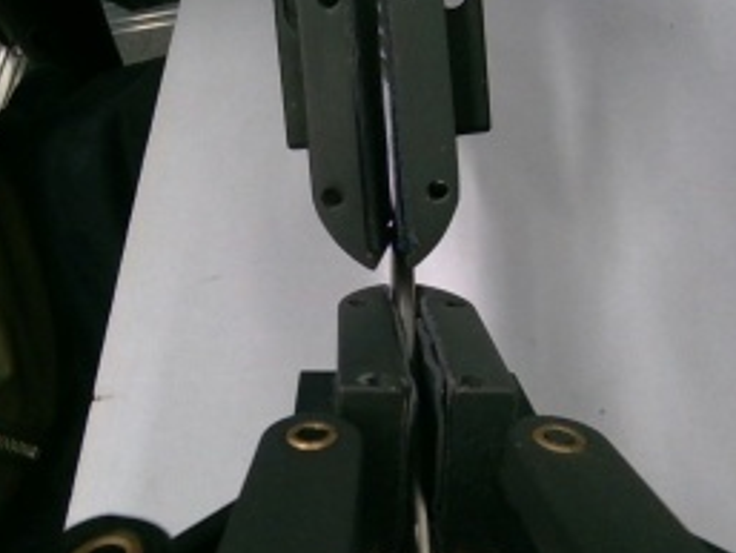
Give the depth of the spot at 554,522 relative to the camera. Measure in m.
0.057 metres.
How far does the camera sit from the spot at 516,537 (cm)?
6.9 centimetres.
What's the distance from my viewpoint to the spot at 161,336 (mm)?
171 millimetres.
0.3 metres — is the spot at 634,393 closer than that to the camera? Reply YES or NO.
YES.
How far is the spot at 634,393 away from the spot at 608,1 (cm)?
12.1 centimetres.
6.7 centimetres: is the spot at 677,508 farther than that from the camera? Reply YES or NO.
YES.
